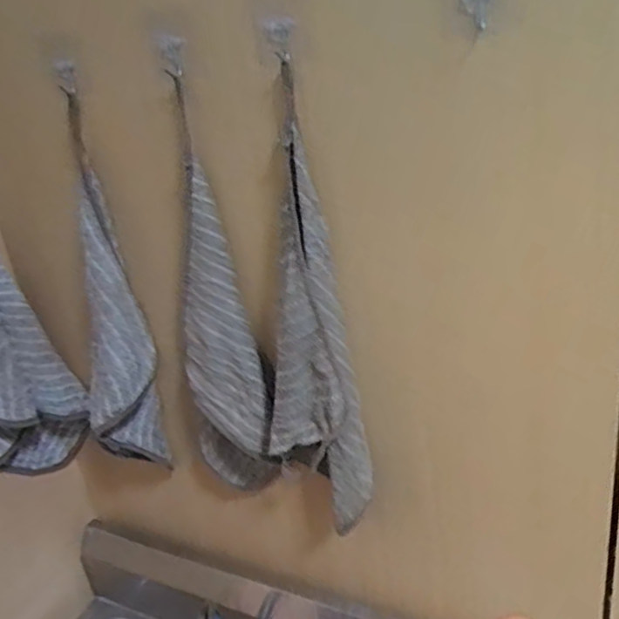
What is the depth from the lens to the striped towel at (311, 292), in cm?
53.1
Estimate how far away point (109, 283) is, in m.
0.601
